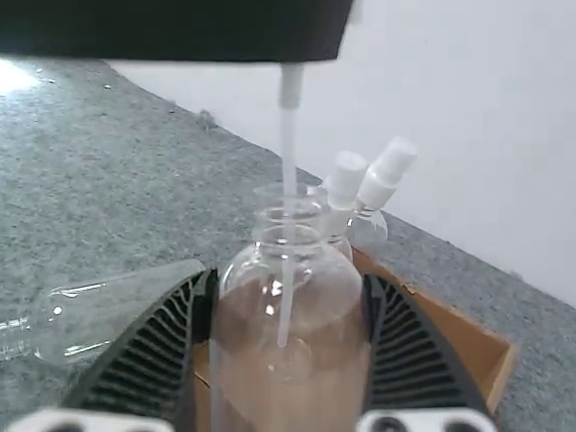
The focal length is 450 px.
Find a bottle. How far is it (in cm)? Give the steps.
Location: (301, 386)
Endpoints: (216, 308), (361, 308)
Span in the image = 361 - 216 = 145 px
True span ≈ 4.0 cm
Distance = focal length · true span / span in the image = 450 · 4.0 / 145 = 12.4 cm
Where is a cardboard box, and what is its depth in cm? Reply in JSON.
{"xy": [486, 353], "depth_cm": 28.0}
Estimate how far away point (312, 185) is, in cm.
52.0
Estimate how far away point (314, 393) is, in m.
0.120
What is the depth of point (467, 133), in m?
0.445
